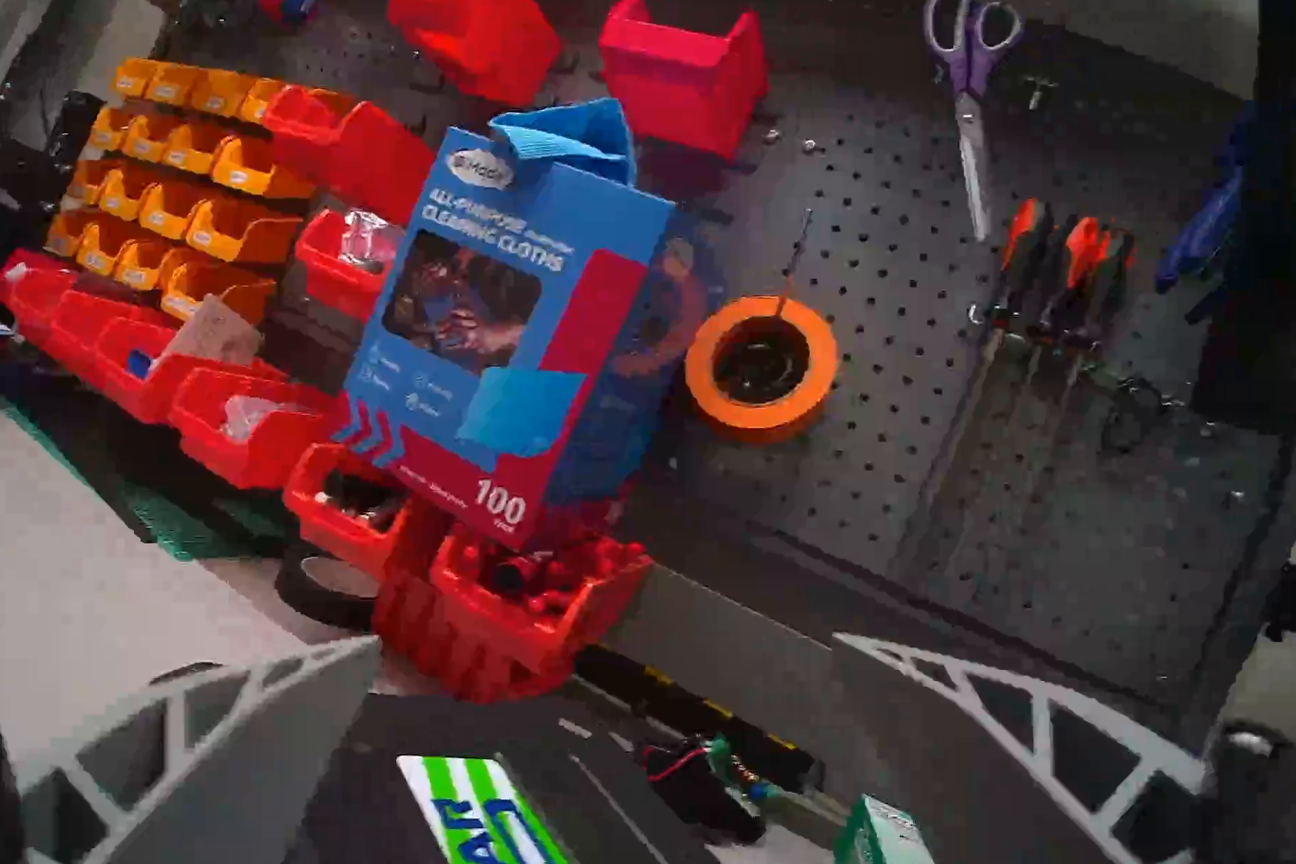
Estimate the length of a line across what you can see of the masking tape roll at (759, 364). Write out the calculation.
Physical size ≈ 12.1 cm
Opposite edges: (727, 435), (791, 301)
Size in pixels = √((791 − 727)² + (435 − 301)²) = 148 px
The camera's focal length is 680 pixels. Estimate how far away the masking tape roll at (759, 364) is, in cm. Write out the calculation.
Depth = focal length × physical size ÷ size in pixels = 680 × 12.1 ÷ 148 = 55.6 cm
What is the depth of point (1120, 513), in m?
0.477
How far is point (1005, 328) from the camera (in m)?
0.499
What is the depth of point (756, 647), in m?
0.528
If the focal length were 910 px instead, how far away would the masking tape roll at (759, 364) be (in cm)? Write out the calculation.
Depth = focal length × physical size ÷ size in pixels = 910 × 12.1 ÷ 148 = 74.4 cm
